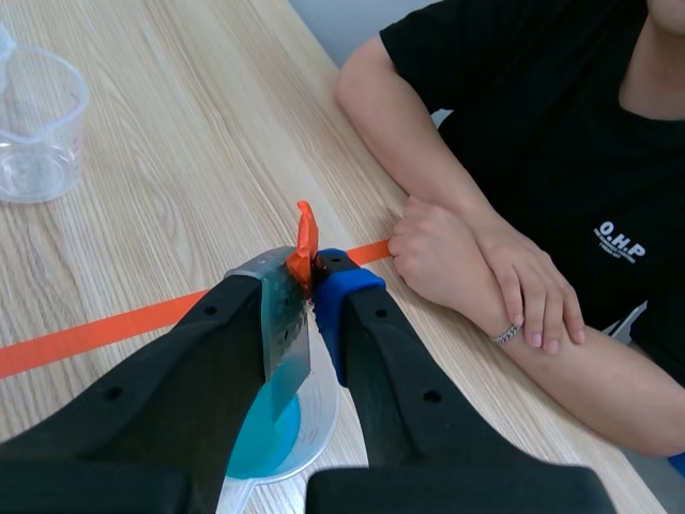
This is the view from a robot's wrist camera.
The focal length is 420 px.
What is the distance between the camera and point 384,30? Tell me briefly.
Somewhere near 51.2 cm.

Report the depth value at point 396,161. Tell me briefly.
Roughly 49.4 cm.

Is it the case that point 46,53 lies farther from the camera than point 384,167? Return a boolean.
False

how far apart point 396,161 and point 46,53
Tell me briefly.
Approximately 33.9 cm.

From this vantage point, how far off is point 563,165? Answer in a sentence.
It's about 46.9 cm away.

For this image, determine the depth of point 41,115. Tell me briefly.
Looks like 33.4 cm.

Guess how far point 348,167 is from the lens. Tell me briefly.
Approximately 49.9 cm.

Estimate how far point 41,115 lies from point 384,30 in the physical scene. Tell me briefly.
Around 37.9 cm.

